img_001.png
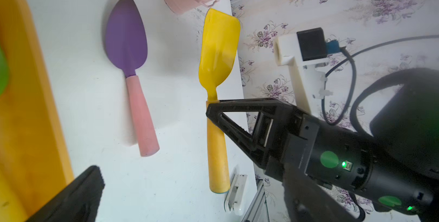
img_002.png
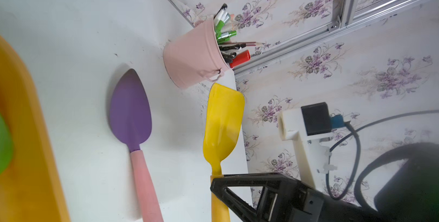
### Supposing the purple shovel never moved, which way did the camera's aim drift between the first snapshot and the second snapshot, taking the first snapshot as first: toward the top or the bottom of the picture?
the top

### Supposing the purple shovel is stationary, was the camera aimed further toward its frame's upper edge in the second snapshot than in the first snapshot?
yes

